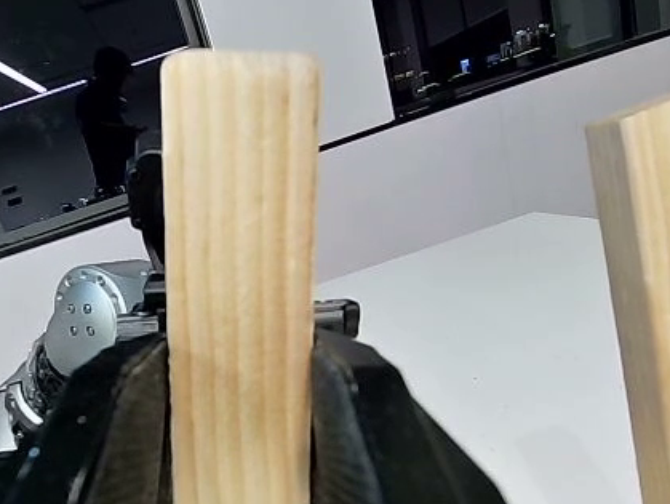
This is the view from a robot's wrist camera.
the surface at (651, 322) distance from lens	180 mm
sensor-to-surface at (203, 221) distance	87 mm
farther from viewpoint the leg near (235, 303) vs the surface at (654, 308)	the surface at (654, 308)
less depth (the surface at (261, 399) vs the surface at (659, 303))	the surface at (261, 399)
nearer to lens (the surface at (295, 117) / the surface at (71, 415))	the surface at (71, 415)
